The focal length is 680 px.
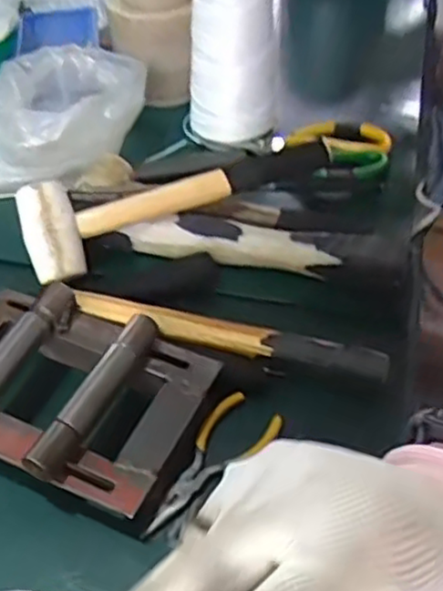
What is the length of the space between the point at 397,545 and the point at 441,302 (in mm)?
969

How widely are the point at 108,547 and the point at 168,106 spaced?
0.531m

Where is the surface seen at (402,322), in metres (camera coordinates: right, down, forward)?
(0.137, 0.023, 0.542)

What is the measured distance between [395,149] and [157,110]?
0.869 ft

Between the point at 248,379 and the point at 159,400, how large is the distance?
0.071 meters

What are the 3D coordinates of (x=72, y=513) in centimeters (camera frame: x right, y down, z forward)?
(-9.6, 14.1, 42.0)

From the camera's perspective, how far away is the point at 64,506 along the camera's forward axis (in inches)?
16.65

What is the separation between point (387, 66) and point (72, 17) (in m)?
0.454

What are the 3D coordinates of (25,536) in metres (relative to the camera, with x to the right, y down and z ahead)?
(-0.125, 0.155, 0.411)

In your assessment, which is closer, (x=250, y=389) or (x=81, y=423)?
(x=81, y=423)

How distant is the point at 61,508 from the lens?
42.3 cm

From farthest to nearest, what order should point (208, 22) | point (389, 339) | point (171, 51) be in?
point (171, 51) > point (208, 22) > point (389, 339)

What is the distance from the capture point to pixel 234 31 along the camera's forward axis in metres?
0.659

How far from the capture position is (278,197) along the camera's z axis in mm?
631

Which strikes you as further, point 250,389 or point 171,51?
point 171,51

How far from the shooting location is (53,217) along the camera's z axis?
1.782ft

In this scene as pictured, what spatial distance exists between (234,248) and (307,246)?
0.057m

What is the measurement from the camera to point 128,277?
22.89 inches

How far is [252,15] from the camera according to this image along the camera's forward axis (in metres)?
0.673

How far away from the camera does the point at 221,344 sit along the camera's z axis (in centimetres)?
49.4

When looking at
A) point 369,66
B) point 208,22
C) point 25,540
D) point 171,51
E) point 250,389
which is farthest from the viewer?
point 369,66

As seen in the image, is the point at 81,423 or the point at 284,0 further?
the point at 284,0

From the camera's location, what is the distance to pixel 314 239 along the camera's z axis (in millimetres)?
557
